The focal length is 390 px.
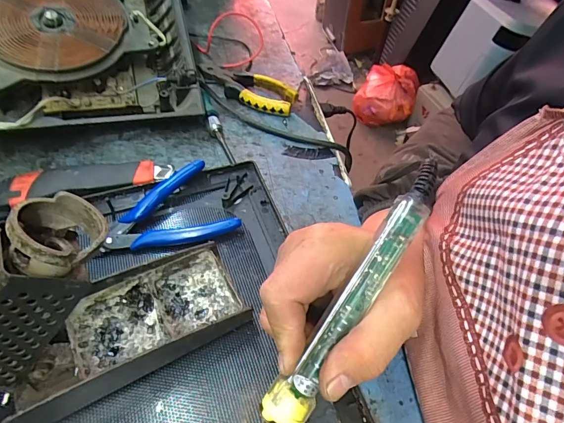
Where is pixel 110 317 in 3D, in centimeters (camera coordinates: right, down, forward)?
(-12.6, 7.8, 28.5)

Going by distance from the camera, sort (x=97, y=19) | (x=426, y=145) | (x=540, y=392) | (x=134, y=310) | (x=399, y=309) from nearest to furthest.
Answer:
(x=540, y=392) → (x=399, y=309) → (x=134, y=310) → (x=426, y=145) → (x=97, y=19)

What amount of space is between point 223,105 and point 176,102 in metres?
0.055

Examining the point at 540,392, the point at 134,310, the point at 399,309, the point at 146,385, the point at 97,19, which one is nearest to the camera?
the point at 540,392

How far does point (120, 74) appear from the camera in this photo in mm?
446

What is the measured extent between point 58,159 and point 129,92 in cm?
10.4

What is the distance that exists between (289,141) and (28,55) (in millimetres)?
280

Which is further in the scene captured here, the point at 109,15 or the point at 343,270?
the point at 109,15

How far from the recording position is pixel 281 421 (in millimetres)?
208

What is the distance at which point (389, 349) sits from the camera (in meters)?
0.203

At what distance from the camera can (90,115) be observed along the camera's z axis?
42.4 centimetres

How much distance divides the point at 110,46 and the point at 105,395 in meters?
0.350

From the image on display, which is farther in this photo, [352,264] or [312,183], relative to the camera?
[312,183]

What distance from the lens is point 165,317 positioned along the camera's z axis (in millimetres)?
284

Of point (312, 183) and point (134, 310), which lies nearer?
point (134, 310)

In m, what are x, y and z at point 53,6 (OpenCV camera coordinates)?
(-0.251, -0.225, 0.426)

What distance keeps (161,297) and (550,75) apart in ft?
0.998

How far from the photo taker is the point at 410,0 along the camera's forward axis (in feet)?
6.082

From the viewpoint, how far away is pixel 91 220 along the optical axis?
20.0 cm

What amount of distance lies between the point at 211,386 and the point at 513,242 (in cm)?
20.8

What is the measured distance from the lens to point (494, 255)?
0.209 m

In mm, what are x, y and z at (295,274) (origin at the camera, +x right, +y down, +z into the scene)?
(7, 34, 208)

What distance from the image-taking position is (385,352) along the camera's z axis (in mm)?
202
